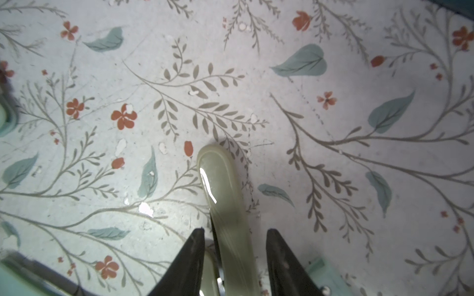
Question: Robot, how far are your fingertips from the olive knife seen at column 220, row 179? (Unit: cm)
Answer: Approximately 3.3 centimetres

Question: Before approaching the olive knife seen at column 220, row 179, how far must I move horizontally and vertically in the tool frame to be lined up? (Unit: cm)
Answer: Left by 0.9 centimetres / up by 2.5 centimetres

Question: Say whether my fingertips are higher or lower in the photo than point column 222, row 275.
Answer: Higher

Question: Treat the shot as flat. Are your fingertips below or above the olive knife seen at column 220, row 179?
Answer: Below

